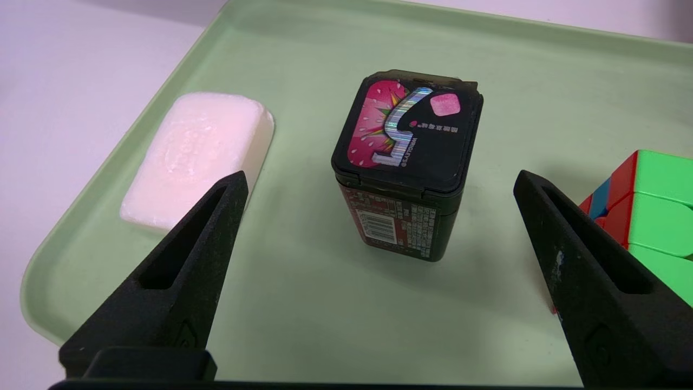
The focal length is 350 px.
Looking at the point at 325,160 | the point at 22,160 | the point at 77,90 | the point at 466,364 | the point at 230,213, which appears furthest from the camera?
the point at 77,90

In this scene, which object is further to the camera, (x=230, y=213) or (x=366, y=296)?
(x=366, y=296)

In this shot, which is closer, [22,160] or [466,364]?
[466,364]

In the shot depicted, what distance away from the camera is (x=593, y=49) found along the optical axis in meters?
0.208

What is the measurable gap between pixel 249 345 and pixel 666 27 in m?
0.299

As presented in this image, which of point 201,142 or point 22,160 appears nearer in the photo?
point 201,142

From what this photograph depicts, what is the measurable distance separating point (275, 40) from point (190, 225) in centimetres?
20.8

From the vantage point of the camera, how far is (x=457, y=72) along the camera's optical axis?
0.220 meters

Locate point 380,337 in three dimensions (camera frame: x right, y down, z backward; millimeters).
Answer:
(15, 65, -162)

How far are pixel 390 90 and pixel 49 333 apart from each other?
0.205m

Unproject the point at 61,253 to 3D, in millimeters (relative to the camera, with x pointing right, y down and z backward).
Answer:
(-169, 33, -204)

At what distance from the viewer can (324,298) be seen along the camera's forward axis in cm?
17.4

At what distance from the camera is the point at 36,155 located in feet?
0.817

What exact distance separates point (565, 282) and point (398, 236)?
6.9 centimetres

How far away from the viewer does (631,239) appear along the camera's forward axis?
11.0cm

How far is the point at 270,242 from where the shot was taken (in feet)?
0.628

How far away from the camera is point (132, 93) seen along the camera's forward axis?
261 mm

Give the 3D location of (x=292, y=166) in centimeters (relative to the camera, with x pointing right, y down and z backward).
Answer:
(-3.4, -1.8, -21.0)

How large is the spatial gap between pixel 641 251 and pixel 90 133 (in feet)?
1.040

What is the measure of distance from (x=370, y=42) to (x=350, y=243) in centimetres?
14.5

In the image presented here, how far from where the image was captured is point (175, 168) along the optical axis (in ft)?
0.615

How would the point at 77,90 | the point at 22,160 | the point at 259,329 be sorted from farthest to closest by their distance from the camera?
the point at 77,90
the point at 22,160
the point at 259,329

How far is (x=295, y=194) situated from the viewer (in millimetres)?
201
